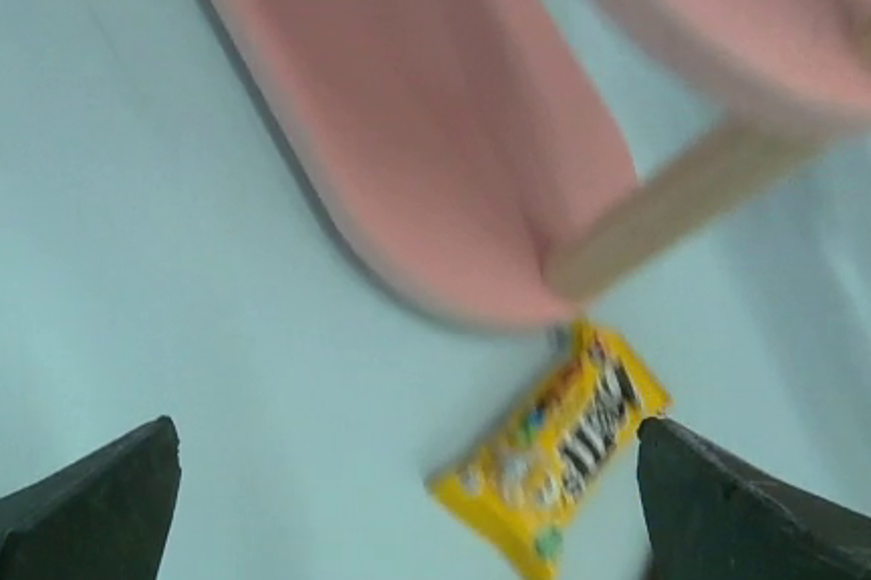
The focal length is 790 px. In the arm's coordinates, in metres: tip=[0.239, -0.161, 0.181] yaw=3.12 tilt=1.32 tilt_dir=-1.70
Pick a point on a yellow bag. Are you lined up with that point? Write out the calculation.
Yellow bag: at (521, 484)
Where the gripper would land if lowered straight down: (223, 560)
Offset right in the picture ≈ 0.118 m
Offset up in the picture ≈ 0.036 m
Picture right, in the arm's axes = (cos(yaw), sin(yaw)) = (cos(3.12), sin(3.12)) = (-1.000, 0.022)
Picture up, in the arm's axes = (-sin(yaw), cos(yaw)) = (-0.022, -1.000)
Move = offset right · picture right + offset up · picture up = 0.118 · (-1.000, 0.022) + 0.036 · (-0.022, -1.000) = (-0.119, -0.033) m
New position = tip + move = (0.239, -0.161) + (-0.119, -0.033) = (0.120, -0.194) m
Distance to move = √((-0.119)² + (-0.033)²) = 0.123 m
Lined up (within 0.02 m)? 0.123 ≥ 0.02, so no
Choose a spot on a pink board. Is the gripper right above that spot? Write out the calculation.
Pink board: at (458, 143)
Where the gripper would land if lowered straight down: (223, 560)
Offset right in the picture ≈ 0.087 m
Offset up in the picture ≈ 0.195 m
Picture right, in the arm's axes = (cos(yaw), sin(yaw)) = (cos(3.12), sin(3.12)) = (-1.000, 0.022)
Picture up, in the arm's axes = (-sin(yaw), cos(yaw)) = (-0.022, -1.000)
Move = offset right · picture right + offset up · picture up = 0.087 · (-1.000, 0.022) + 0.195 · (-0.022, -1.000) = (-0.091, -0.193) m
New position = tip + move = (0.239, -0.161) + (-0.091, -0.193) = (0.148, -0.354) m
Distance to move = √((-0.091)² + (-0.193)²) = 0.213 m
Lined up (within 0.02 m)? 0.213 ≥ 0.02, so no
